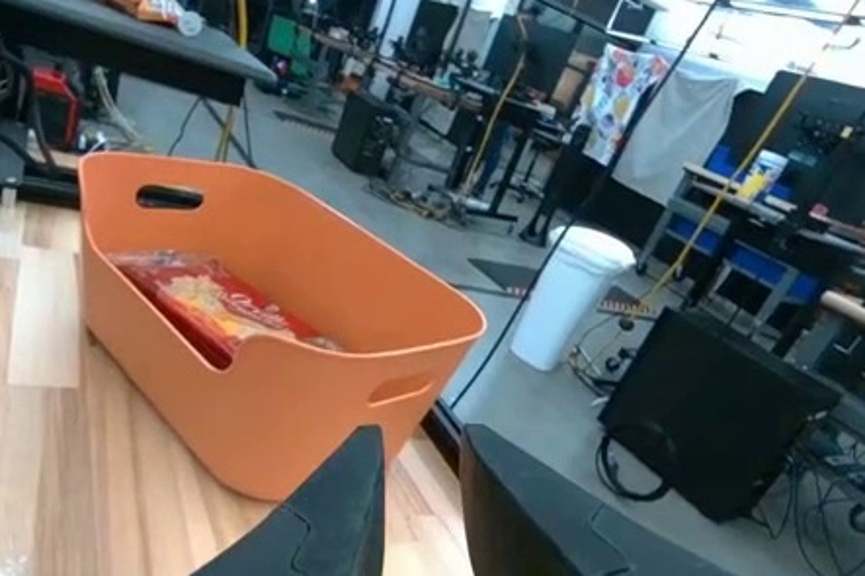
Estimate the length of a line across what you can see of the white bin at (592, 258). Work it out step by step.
True span ≈ 25.0 cm
Opposite edges: (540, 277), (587, 312)
Span in pixels = √((587 - 540)² + (312 - 277)²) = 59 px
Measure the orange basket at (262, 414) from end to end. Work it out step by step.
True span ≈ 28.1 cm
Opposite edges: (83, 215), (411, 434)
Span in pixels = √((411 - 83)² + (434 - 215)²) = 394 px
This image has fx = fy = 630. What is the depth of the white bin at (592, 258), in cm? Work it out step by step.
Distance = focal length · true span / span in pixels = 630 · 25.0 / 59 = 266.9 cm
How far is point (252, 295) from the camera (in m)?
0.51
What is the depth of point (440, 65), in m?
4.37
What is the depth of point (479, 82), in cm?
401.5
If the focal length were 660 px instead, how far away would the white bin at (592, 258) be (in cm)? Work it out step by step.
Distance = focal length · true span / span in pixels = 660 · 25.0 / 59 = 279.7 cm
